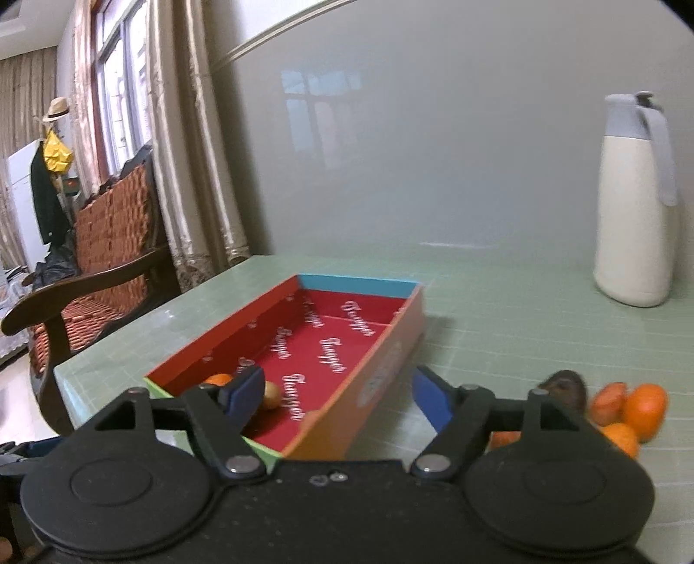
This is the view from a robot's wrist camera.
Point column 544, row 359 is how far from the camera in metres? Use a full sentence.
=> Relative to the camera, point column 544, row 359 sits at a depth of 0.265 metres.
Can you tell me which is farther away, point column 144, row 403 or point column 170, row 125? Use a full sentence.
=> Out of point column 144, row 403 and point column 170, row 125, the one further from the camera is point column 170, row 125.
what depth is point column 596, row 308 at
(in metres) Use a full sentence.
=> Seen from the camera, point column 596, row 308 lies at a depth of 0.313 metres.
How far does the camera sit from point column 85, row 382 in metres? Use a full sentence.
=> Point column 85, row 382 sits 0.334 metres from the camera.
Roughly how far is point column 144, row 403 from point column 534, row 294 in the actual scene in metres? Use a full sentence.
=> The distance separating point column 144, row 403 and point column 534, row 294 is roughly 0.443 metres.
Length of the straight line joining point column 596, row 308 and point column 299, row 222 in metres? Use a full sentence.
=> As the crow flies, point column 596, row 308 to point column 299, row 222 is 0.623 metres.
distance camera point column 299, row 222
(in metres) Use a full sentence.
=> The picture puts point column 299, row 222 at a depth of 0.734 metres.
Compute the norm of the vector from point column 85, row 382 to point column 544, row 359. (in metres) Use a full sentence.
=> Point column 85, row 382 and point column 544, row 359 sit about 0.562 metres from each other.
